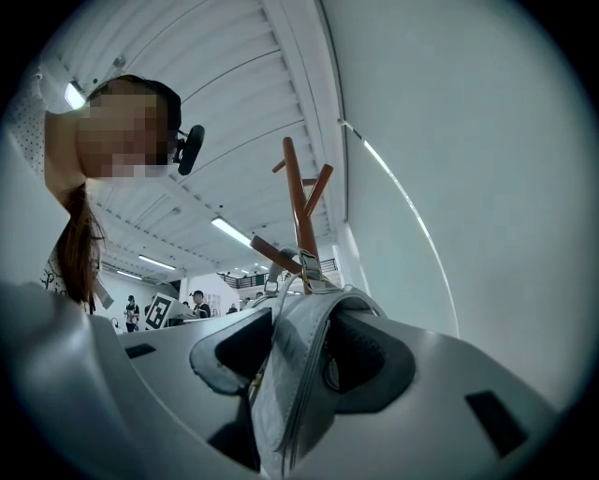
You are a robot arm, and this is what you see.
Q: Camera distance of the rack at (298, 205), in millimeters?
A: I'd say 260 mm.
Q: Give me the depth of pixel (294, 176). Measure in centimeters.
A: About 29.5 cm from the camera.
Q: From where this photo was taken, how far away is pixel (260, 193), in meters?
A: Depth: 2.057 m.
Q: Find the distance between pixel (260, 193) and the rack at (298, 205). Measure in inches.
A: Approximately 78.6 in.
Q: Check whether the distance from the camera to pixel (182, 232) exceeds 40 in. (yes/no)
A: Yes
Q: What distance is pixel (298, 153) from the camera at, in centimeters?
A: Somewhere near 157.3 cm.
